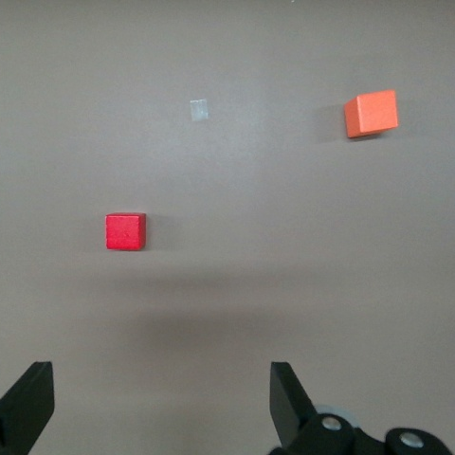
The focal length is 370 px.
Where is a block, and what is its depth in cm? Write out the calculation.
Position in the image: (371, 114)
Endpoints: (368, 93), (374, 134)
Apparent size = sqrt((374 - 368)**2 + (134 - 93)**2) = 41 px
Actual size ~ 5.5 cm
Distance from the camera = focal length * actual size / apparent size = 370 * 5.5 / 41 = 49.6 cm
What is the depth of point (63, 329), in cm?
58.7
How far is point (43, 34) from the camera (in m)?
0.540
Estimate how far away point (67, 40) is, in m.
0.539
